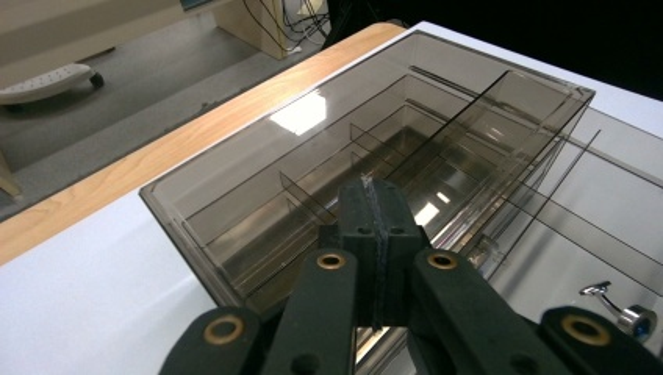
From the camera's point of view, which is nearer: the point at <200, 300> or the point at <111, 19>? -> point at <200, 300>
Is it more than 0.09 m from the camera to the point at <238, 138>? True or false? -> True
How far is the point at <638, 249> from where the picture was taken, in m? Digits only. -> 0.246
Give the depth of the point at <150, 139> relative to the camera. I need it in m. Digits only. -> 1.290
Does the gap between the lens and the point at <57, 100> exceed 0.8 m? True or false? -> True
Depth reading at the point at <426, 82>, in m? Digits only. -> 0.280
